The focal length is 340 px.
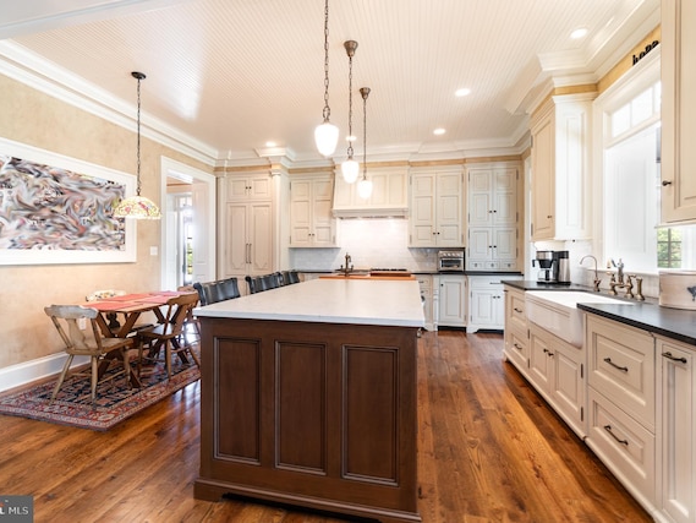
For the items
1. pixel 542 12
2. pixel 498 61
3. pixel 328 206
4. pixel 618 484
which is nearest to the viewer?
pixel 618 484

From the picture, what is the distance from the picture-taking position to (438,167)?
5577 millimetres

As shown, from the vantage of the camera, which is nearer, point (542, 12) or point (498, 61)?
point (542, 12)

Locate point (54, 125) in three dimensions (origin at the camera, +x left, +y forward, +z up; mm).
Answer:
(2855, 3232, 1319)

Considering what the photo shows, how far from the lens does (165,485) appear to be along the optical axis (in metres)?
1.68

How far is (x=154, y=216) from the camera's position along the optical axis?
337 cm

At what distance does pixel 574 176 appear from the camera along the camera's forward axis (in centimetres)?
307

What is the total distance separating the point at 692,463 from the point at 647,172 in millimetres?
2192

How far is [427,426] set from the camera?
7.65 ft

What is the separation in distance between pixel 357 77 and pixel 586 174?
2297 mm

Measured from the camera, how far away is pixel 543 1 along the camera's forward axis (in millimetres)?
2403

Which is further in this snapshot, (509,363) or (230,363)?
(509,363)

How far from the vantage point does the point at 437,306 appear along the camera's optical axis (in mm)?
5348

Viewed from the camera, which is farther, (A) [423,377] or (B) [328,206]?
(B) [328,206]

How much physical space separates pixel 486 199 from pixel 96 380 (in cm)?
533

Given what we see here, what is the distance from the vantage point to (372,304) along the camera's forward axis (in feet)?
5.82

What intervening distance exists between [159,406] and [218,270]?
356 cm

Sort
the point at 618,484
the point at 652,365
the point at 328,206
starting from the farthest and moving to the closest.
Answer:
1. the point at 328,206
2. the point at 618,484
3. the point at 652,365

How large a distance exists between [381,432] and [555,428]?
160cm

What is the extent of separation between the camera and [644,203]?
2.67 m

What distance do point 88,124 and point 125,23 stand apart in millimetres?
1512

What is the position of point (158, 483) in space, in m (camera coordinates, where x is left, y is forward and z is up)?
(0.96, 1.70, -1.12)

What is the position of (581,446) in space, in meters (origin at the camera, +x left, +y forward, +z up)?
(-1.41, 2.09, -1.12)
